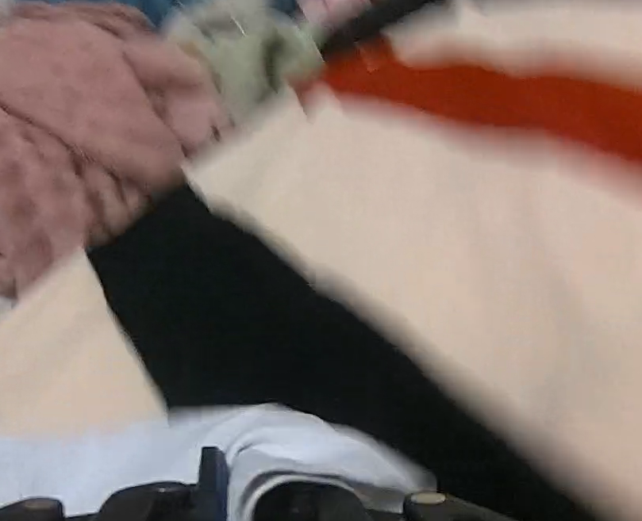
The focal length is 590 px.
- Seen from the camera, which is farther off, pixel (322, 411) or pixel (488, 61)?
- Pixel (488, 61).
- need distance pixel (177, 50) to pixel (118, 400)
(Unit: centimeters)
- 81 cm.
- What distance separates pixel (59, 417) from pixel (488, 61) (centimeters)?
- 32 cm.
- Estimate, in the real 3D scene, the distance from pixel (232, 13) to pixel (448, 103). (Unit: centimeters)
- 103 cm.
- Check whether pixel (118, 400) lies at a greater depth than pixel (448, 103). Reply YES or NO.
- NO.
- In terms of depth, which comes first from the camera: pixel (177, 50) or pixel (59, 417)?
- Pixel (59, 417).
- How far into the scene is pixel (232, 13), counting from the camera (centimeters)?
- 122 cm.
